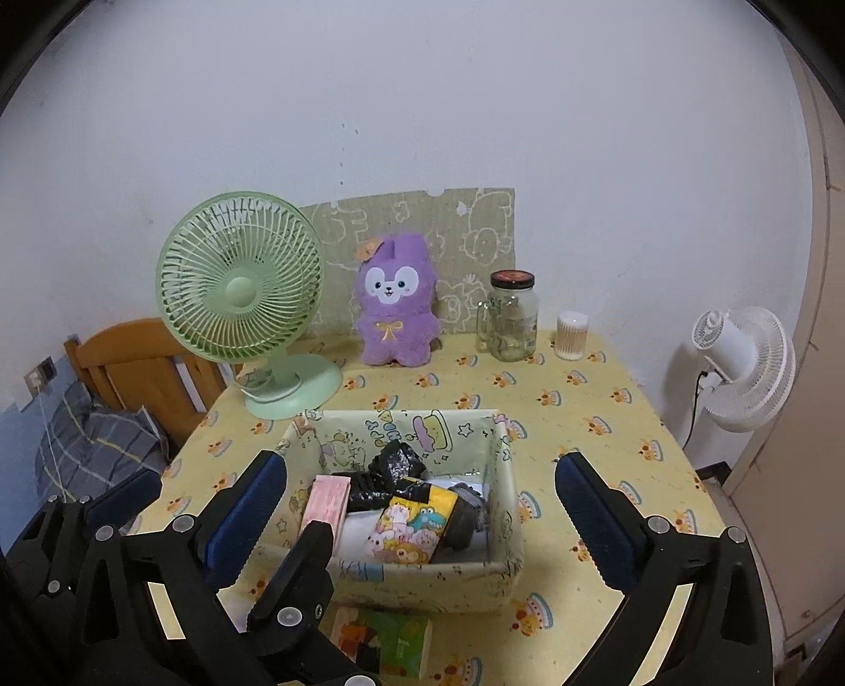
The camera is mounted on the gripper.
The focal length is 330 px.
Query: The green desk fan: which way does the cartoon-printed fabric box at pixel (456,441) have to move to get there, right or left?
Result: left
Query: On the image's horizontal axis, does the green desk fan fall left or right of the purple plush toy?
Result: left
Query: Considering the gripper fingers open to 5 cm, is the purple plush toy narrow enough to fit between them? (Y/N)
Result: N
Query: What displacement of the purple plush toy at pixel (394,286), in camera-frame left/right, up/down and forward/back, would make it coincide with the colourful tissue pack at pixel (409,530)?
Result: right: 3.3 cm, then down: 24.5 cm, then back: 29.2 cm
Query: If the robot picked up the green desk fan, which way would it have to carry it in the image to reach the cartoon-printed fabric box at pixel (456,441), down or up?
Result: down
